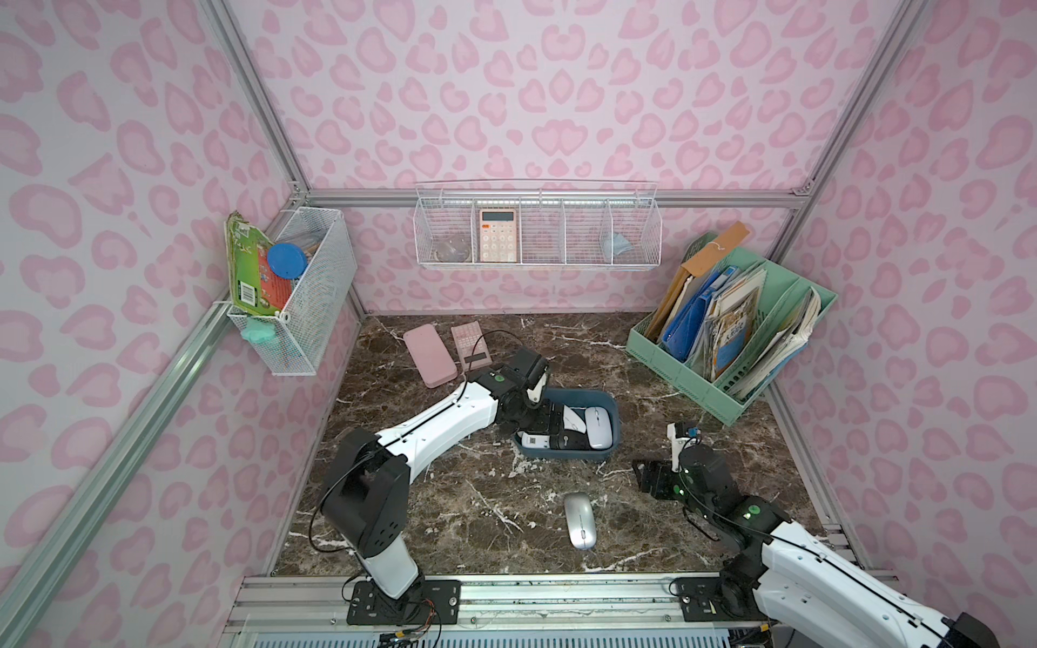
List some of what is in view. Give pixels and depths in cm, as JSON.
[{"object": "white slim computer mouse", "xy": [599, 432], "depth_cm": 95.2}, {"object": "teal storage box", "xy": [576, 398], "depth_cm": 100.4}, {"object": "white flat computer mouse", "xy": [571, 421], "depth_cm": 95.7}, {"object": "white boxy computer mouse", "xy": [529, 440], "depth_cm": 90.6}, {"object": "silver computer mouse", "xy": [579, 512], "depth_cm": 86.6}, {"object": "black computer mouse", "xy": [570, 440], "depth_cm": 90.4}]
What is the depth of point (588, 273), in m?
1.178
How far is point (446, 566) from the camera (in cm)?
79.4
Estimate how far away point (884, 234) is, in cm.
79.3
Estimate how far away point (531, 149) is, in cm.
90.6
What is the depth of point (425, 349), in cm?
112.2
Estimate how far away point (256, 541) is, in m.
0.816
